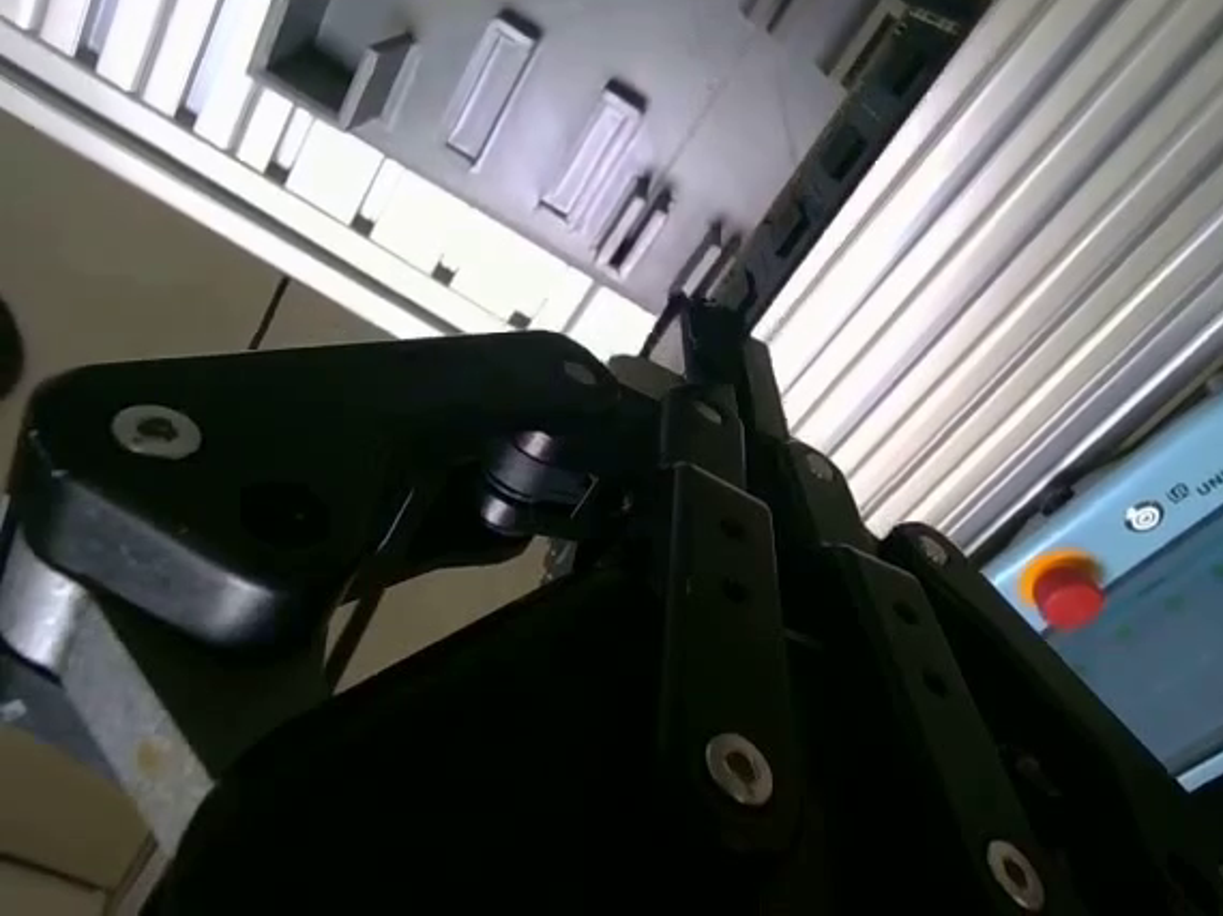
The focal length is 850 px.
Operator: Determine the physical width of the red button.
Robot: 0.027 m
